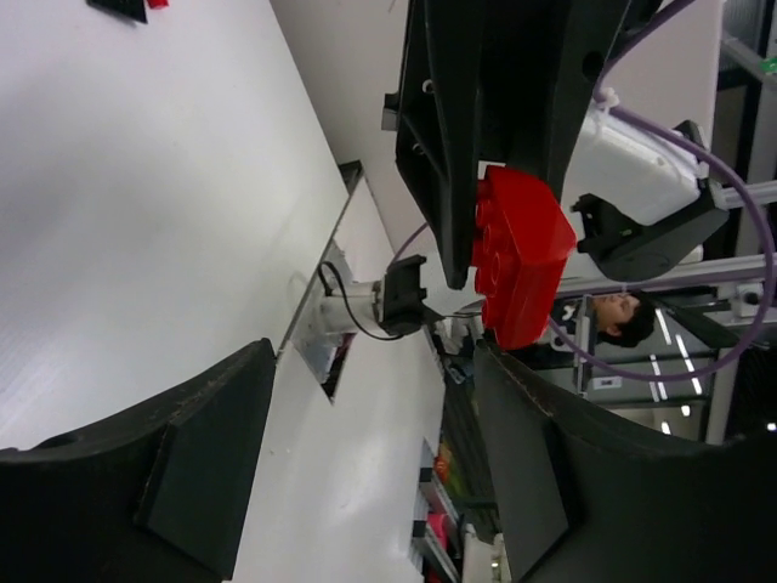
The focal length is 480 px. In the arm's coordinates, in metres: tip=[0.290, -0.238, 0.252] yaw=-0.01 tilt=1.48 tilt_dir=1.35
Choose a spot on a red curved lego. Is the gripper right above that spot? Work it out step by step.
Red curved lego: at (525, 243)
Where the gripper would land: (371, 351)
Offset right in the picture ≈ -0.011 m, ignoring height (the point only appears right of the landing spot because of the viewpoint)
Offset up in the picture ≈ 0.020 m
Picture right, in the arm's axes = (cos(yaw), sin(yaw)) = (cos(-0.01), sin(-0.01)) = (1.000, -0.010)
Picture up, in the arm's axes = (-sin(yaw), cos(yaw)) = (0.010, 1.000)
Move = offset right × picture right + offset up × picture up = -0.011 × (1.000, -0.010) + 0.020 × (0.010, 1.000) = (-0.011, 0.020) m
Goal = tip + move = (0.290, -0.238) + (-0.011, 0.020) = (0.279, -0.218) m
Length of the move = √((-0.011)² + 0.020²) = 0.023 m
Lined up (within 0.02 m)? 0.023 ≥ 0.02, so no
